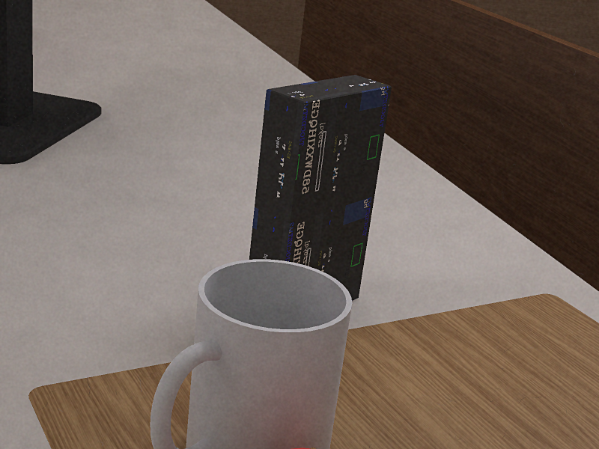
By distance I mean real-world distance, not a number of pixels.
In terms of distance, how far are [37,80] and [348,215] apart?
0.660 m

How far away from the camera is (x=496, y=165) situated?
1301 mm

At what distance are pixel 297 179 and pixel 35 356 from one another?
0.203m

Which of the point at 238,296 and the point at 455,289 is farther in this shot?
the point at 455,289

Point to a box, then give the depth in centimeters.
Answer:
(320, 174), 60.4 centimeters

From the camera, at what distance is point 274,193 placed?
60.1 cm

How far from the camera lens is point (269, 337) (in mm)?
428

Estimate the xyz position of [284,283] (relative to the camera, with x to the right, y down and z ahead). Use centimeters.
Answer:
(-0.8, 3.3, 50.1)

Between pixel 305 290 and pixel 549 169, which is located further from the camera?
pixel 549 169

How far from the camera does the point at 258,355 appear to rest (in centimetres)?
43.2

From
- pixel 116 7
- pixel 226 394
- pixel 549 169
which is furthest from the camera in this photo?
pixel 116 7

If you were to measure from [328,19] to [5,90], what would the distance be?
1.023 metres

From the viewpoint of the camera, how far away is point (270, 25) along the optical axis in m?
3.995

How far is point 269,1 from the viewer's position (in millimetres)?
3954

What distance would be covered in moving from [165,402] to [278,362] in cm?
5.7

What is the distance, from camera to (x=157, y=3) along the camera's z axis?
5.765 ft

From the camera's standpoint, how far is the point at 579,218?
1134 millimetres

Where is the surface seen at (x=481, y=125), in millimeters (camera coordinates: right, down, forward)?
(271, -148, 1333)
